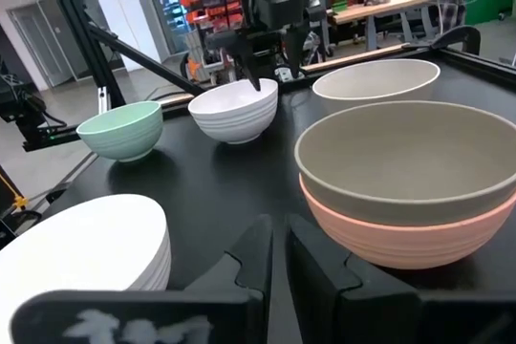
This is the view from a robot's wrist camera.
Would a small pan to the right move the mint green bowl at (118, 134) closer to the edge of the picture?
yes

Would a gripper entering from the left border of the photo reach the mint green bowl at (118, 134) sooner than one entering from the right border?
yes

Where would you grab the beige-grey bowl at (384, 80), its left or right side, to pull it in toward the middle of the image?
left

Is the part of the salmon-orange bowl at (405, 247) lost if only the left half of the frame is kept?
yes

